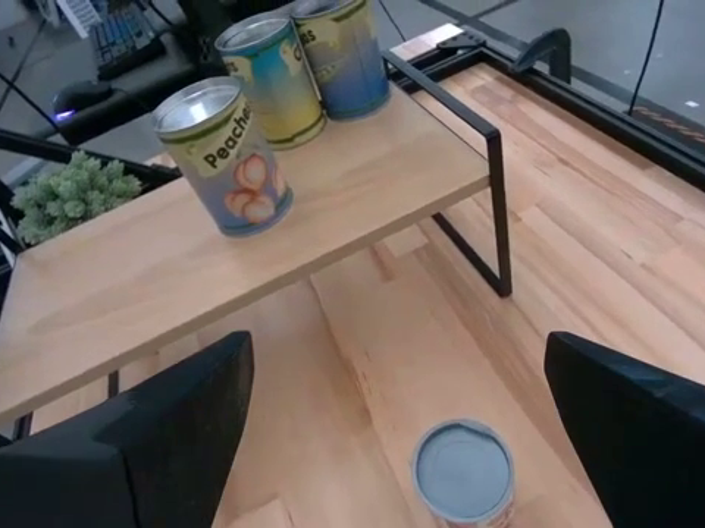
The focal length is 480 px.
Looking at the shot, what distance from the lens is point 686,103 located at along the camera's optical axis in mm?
1853

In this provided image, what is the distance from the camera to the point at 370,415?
403 mm

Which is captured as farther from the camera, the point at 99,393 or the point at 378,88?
the point at 99,393

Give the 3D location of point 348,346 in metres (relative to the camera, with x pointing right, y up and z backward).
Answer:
(-0.003, -0.080, -0.458)

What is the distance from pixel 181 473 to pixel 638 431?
73mm

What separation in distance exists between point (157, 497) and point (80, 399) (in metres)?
0.530

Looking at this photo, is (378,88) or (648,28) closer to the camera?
(378,88)

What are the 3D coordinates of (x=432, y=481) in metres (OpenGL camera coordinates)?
(0.051, -0.140, -0.302)

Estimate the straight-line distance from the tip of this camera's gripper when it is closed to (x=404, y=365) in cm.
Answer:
32.6

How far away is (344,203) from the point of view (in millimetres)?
367

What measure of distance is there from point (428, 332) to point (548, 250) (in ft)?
0.485

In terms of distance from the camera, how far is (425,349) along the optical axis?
1.414ft

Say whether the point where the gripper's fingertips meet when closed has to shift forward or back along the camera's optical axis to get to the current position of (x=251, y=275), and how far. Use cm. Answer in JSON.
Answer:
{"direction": "forward", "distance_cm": 23.4}

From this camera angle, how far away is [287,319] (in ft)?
1.656

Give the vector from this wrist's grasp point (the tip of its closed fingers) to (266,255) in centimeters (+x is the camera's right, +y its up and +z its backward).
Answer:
(-7.5, 2.5, -24.3)

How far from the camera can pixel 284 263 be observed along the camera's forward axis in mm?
342

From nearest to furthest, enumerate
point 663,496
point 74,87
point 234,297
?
point 663,496
point 234,297
point 74,87

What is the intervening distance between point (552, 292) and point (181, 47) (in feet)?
3.156

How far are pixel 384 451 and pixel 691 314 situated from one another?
0.895ft

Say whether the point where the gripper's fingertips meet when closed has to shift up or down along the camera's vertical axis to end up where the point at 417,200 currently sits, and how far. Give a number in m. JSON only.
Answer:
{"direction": "up", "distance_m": 0.065}

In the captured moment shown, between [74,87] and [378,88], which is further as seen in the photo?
[74,87]

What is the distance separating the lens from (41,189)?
0.579 m

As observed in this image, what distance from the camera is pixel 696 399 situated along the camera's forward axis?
70 mm

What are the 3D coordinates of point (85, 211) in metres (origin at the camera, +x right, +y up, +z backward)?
(-0.321, 0.063, -0.579)

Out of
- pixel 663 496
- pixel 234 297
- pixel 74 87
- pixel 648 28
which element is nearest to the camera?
pixel 663 496

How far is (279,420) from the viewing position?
16.72 inches

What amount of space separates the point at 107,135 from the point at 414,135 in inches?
32.66
